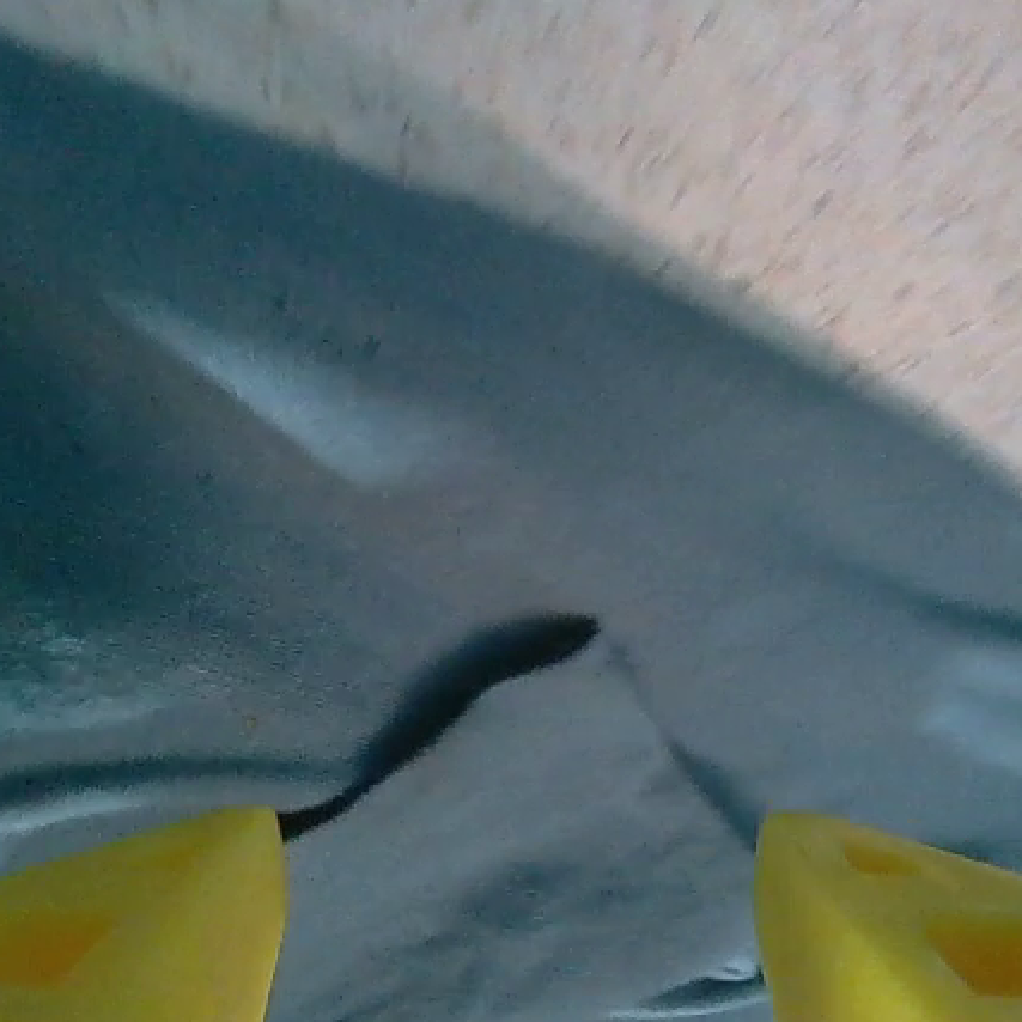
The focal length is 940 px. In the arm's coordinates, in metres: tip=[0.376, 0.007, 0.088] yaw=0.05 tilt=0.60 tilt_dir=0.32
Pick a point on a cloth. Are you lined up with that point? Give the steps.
Cloth: at (635, 613)
Where the gripper would land if lowered vertically: (275, 609)
Offset right in the picture ≈ 0.077 m
Offset up in the picture ≈ -0.020 m
Picture right, in the arm's axes = (cos(yaw), sin(yaw)) = (cos(0.05), sin(0.05)) = (0.999, 0.050)
Picture up, in the arm's axes = (-sin(yaw), cos(yaw)) = (-0.050, 0.999)
Move = offset right * picture right + offset up * picture up = 0.077 * (0.999, 0.050) + (-0.020) * (-0.050, 0.999) = (0.078, -0.016) m
Target = tip + move = (0.376, 0.007) + (0.078, -0.016) = (0.454, -0.009) m
Distance to move = sqrt(0.078^2 + (-0.016)^2) = 0.080 m
Lined up (within 0.02 m)? 0.080 >= 0.02, so no
